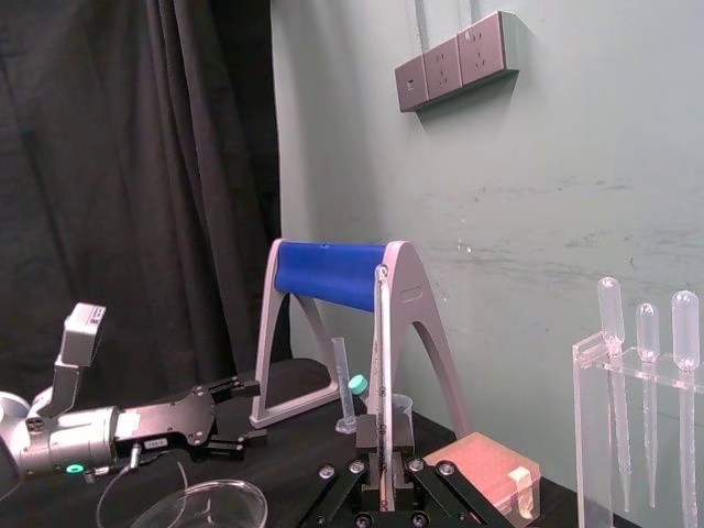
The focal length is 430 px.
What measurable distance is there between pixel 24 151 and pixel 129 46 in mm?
378

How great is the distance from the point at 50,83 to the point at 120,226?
15.16 inches

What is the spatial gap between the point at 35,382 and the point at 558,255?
1.289m

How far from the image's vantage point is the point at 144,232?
1174mm

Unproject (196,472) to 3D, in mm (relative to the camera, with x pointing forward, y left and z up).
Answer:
(564, 210, -264)

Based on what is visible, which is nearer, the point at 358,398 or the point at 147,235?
the point at 358,398

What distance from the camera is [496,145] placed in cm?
75.0

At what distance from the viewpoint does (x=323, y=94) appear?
1.182 m

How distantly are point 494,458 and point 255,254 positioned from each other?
0.745 metres

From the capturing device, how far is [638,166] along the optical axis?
57.0cm

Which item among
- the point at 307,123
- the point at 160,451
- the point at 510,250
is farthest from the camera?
the point at 307,123

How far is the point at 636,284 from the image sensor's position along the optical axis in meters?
0.600

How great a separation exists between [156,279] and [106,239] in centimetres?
16.9

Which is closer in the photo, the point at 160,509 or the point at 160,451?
the point at 160,451

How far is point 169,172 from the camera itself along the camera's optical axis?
3.537ft

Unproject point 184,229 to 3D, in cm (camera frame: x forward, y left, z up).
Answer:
(106.4, 42.3, 10.3)

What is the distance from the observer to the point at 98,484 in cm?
56.4

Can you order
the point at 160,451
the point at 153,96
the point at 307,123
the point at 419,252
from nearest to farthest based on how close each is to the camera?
1. the point at 160,451
2. the point at 419,252
3. the point at 153,96
4. the point at 307,123

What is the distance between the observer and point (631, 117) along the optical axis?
0.566 metres

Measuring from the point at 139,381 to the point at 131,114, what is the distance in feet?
2.401

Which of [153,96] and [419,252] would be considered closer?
[419,252]

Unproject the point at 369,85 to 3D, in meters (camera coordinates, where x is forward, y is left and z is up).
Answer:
(1.009, -0.030, 0.434)

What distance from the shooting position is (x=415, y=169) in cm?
93.5
